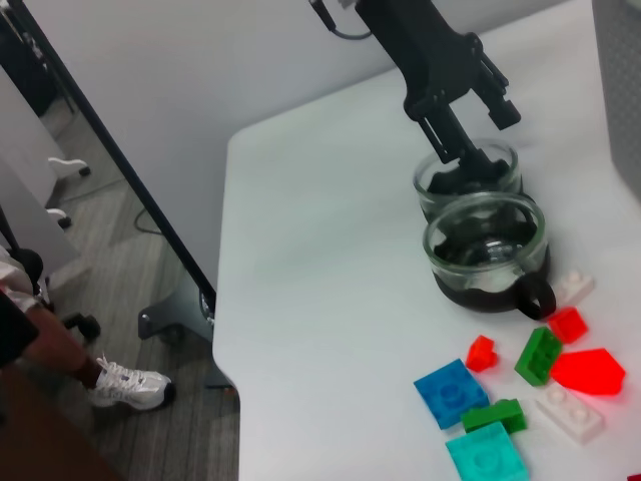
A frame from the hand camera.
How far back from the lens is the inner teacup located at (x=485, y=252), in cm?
Roughly 40.3cm.
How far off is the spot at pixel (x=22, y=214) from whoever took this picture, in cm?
Close to 209.2cm.
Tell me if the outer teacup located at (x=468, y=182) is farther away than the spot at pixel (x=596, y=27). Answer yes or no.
Yes
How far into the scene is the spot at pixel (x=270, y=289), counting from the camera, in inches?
About 19.6in.
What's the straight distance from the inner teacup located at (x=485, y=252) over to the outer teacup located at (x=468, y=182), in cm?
It's about 7.2cm.
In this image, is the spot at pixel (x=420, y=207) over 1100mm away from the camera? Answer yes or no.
No
